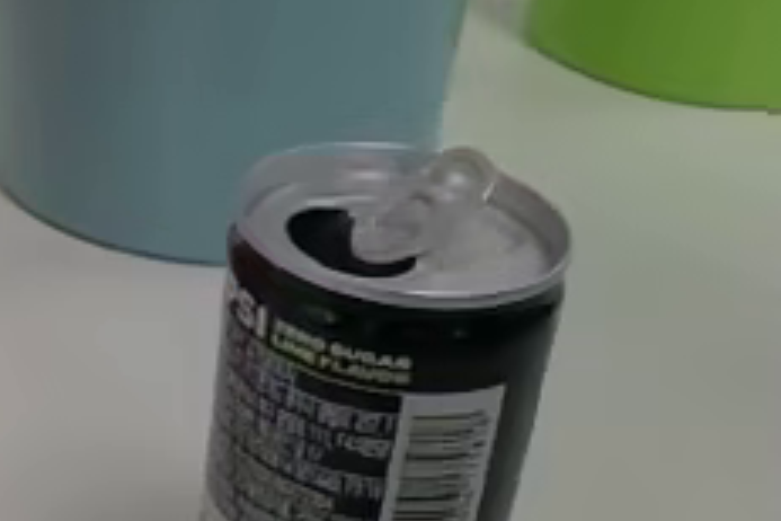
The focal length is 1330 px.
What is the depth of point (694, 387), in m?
0.374
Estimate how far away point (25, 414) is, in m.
0.332
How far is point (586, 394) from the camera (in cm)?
36.5
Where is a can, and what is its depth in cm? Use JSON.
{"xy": [383, 360], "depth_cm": 18.8}
